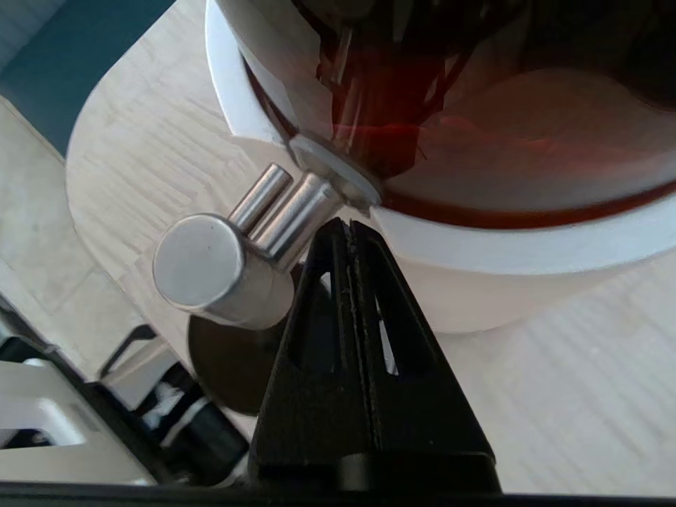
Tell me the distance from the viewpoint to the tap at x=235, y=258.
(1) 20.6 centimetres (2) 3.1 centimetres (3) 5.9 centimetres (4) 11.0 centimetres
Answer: (4)
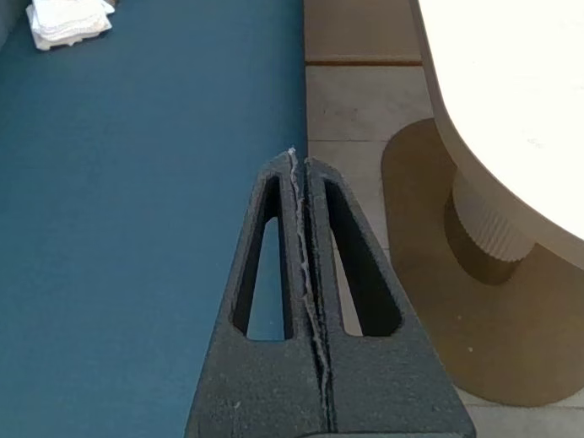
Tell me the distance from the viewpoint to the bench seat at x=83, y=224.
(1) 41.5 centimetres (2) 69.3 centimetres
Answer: (2)
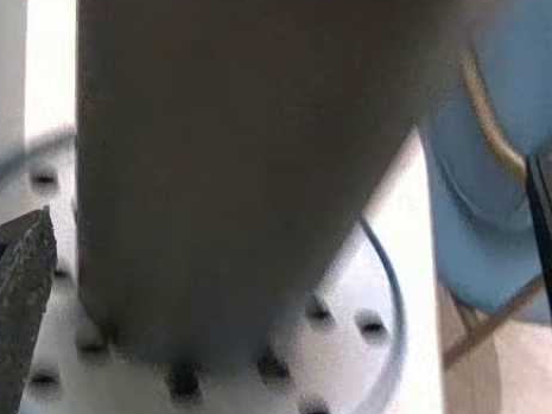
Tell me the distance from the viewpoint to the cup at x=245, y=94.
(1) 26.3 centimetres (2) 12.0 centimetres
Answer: (2)
